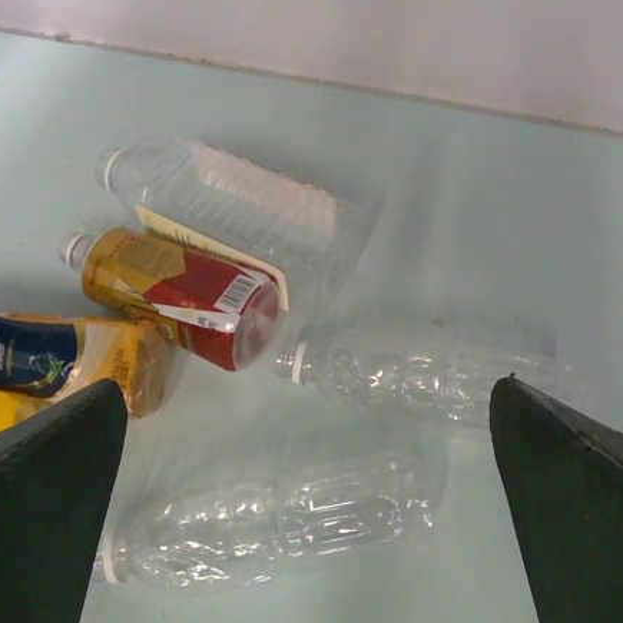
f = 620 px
Which direction of camera yaw, left or right, would bring the gold-and-red bottle at x=174, y=290 closer to the middle of the image? left
If you number the objects in this photo along a horizontal line so that the gold-and-red bottle at x=174, y=290 gets a larger number than the orange bottle at x=5, y=353, do you start counting from the right or left? left
